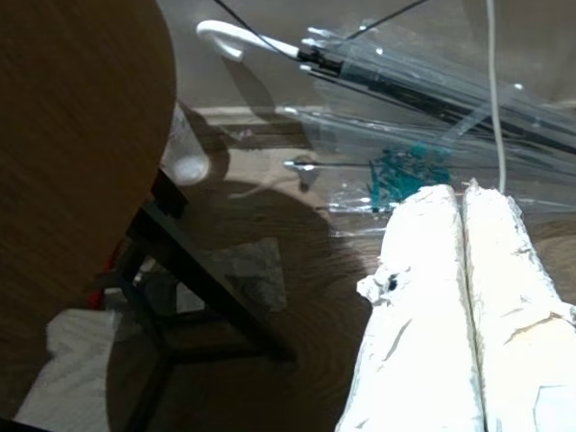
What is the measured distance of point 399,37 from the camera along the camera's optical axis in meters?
0.69

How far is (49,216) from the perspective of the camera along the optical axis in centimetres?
32.4

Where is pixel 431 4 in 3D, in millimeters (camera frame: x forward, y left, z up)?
(642, -150, 221)

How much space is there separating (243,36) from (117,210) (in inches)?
15.99

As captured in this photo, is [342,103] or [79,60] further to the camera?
[342,103]

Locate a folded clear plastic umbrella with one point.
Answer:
(480,121)

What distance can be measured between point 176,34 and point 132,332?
14.37 inches

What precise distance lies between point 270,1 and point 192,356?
41.1 cm

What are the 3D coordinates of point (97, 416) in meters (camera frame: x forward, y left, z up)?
(0.779, 0.222, -0.239)

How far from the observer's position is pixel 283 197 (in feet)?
2.82

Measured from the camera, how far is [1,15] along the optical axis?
27.3 cm

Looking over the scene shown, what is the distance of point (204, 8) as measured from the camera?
70.0 centimetres

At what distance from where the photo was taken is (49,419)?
796mm

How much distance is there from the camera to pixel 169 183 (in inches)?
34.80

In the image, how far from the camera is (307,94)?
0.80 metres

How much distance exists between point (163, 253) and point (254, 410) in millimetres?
316

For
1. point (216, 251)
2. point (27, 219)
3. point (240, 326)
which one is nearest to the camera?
point (27, 219)

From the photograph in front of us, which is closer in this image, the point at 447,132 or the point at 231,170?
the point at 447,132
